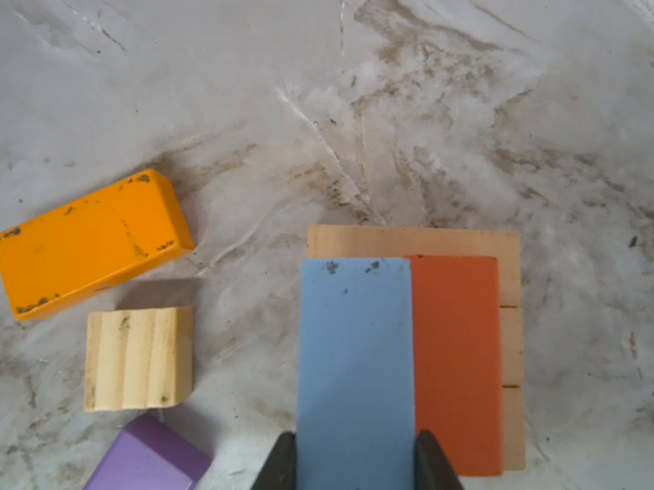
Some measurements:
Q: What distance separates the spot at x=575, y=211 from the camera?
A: 141 mm.
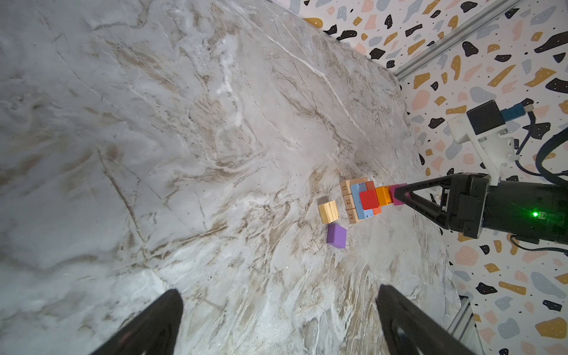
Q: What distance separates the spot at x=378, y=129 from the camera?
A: 526 mm.
